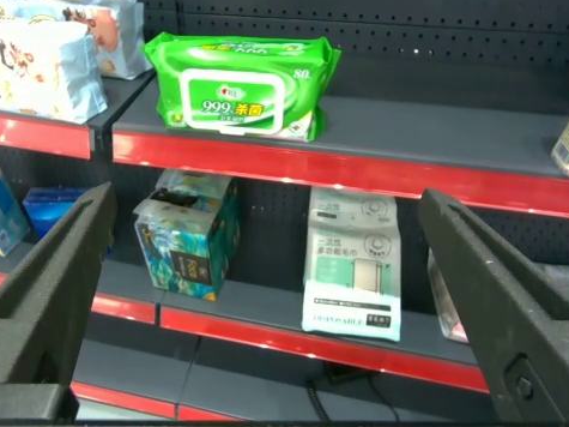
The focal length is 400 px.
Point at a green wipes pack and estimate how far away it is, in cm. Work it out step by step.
Pixel: (241, 97)
Edge pixels: (158, 85), (323, 90)
Apparent size = √((323 - 158)² + (90 - 85)²) = 165 px
True size ≈ 17.9 cm
Depth = focal length · true size / apparent size = 400 · 17.9 / 165 = 43.4 cm
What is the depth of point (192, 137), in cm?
46.8
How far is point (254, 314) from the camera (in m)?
0.72
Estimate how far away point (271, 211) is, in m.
0.89
